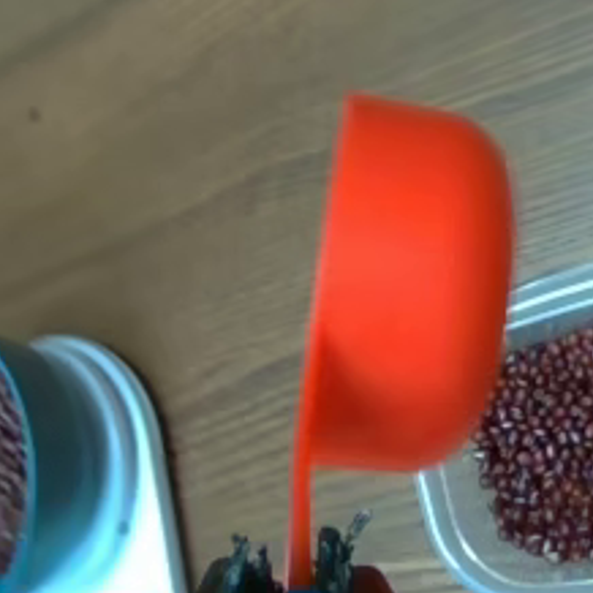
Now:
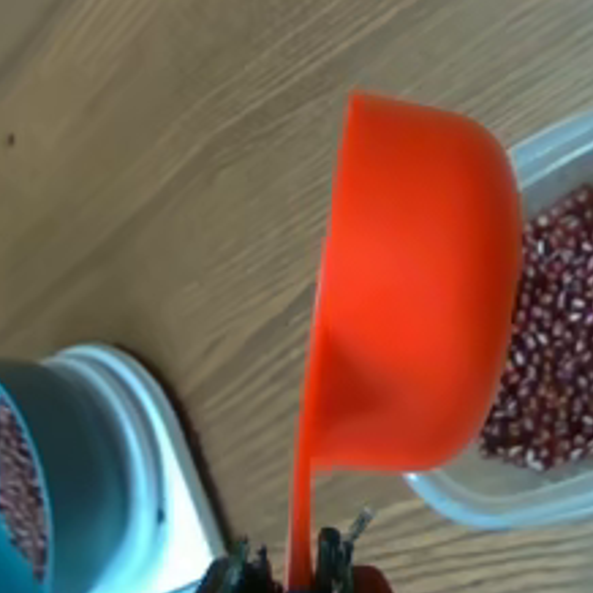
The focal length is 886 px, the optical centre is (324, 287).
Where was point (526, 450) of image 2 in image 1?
[543, 539]
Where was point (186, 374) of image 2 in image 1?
[178, 390]
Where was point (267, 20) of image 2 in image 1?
[349, 71]
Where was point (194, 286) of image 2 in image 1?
[208, 307]
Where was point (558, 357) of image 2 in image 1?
[587, 457]
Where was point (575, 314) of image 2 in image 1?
out of view
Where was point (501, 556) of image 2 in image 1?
out of view
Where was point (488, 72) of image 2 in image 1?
[564, 176]
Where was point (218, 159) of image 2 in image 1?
[265, 189]
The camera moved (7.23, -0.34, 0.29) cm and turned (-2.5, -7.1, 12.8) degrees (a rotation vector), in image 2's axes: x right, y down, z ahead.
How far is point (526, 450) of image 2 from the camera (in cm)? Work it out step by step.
Match in image 1: (543, 539)
Lens distortion: small
With the camera's turn undone = (543, 539) rotated by (2.5, 7.1, -12.8) degrees = (709, 439)
Parallax in x = 709 − 526 = 183 px
Pixels from centre = 709 − 324 = 385 px
Depth = (focal length × move right − pixels from centre × move ahead) / parallax = (886 × 7.23 − 385 × 0.29) / 183 = (6405.78 − 111.65) / 183 = 6294.13 / 183 = 34.4 cm
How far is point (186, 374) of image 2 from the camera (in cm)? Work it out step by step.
Match in image 1: (178, 390)
Lens distortion: small
With the camera's turn undone = (178, 390) rotated by (2.5, 7.1, -12.8) degrees = (310, 368)
Parallax in x = 310 − 186 = 124 px
Pixels from centre = 310 − 324 = -14 px
Depth = (focal length × move right − pixels from centre × move ahead) / parallax = (886 × 7.23 − (-14) × 0.29) / 124 = (6405.78 − (-4.06)) / 124 = 6409.84 / 124 = 51.7 cm
